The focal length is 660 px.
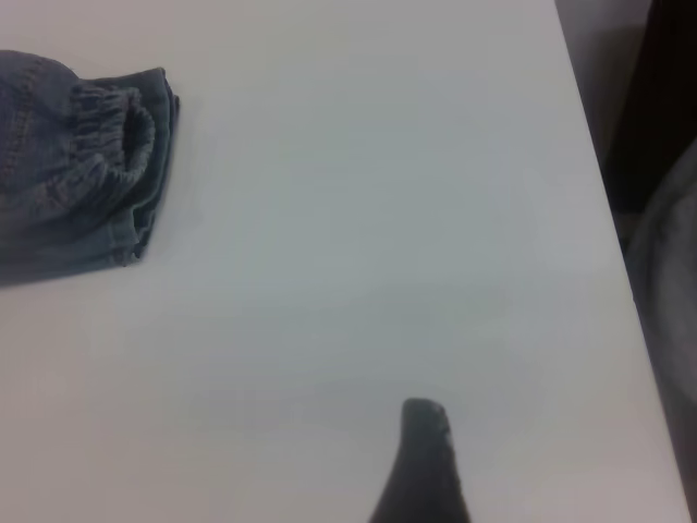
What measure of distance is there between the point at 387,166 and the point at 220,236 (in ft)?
0.455

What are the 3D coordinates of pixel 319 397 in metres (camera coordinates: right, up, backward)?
(-0.015, -0.084, -0.430)

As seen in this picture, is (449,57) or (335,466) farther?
(449,57)

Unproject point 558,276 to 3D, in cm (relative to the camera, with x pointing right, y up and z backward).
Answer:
(14.6, -0.6, -45.2)

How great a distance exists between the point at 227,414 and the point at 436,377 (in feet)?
0.450

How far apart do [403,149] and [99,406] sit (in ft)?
0.949

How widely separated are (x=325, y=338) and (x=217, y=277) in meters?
0.094

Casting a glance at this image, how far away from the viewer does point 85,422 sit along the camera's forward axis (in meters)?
0.436

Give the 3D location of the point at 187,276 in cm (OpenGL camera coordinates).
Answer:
(-11.2, -0.7, -48.2)

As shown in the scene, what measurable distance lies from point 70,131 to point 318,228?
19.7 centimetres

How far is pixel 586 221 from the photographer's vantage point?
47.2cm

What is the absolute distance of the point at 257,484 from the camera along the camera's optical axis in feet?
1.334

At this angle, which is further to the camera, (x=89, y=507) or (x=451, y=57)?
(x=451, y=57)

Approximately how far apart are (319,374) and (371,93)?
24.8cm

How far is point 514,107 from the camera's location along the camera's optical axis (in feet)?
1.753

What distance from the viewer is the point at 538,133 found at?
0.518 meters

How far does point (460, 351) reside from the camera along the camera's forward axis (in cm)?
43.4

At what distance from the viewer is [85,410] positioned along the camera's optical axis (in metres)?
0.441

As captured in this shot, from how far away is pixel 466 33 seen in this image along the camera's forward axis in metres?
0.582

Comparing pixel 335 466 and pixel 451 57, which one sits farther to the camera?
pixel 451 57

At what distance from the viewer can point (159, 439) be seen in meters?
0.426
